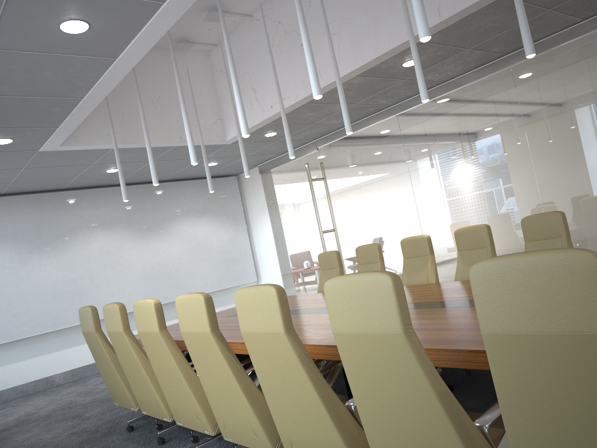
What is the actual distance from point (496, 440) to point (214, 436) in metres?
2.60

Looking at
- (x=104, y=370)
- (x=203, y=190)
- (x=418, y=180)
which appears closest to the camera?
(x=104, y=370)

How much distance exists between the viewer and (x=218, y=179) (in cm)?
1178

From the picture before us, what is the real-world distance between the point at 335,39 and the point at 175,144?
309cm

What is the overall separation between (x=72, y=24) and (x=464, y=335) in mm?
3421

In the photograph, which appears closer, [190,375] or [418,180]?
[190,375]

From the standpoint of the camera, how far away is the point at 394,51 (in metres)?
5.81

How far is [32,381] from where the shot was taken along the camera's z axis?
9.01 meters

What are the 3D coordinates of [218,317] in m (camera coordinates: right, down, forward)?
(-1.01, 1.18, 6.54)

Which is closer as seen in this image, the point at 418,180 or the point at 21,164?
the point at 21,164

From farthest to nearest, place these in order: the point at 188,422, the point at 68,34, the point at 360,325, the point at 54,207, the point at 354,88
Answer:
1. the point at 54,207
2. the point at 354,88
3. the point at 188,422
4. the point at 68,34
5. the point at 360,325

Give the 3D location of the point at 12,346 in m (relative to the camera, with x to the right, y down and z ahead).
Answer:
(-4.93, 2.11, 8.91)

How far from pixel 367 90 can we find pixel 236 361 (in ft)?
16.2

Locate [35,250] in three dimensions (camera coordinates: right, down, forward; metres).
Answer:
(-4.67, 0.47, 9.18)

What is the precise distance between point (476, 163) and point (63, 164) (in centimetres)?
617

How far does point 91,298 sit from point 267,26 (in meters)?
5.90

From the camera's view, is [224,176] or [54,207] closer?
[54,207]

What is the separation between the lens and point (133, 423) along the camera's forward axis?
5.81 meters

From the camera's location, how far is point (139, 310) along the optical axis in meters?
4.19

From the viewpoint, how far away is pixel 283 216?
1111 centimetres

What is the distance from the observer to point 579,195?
6463 mm

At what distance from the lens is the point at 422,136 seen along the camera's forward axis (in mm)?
8135

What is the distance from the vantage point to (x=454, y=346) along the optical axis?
271 centimetres
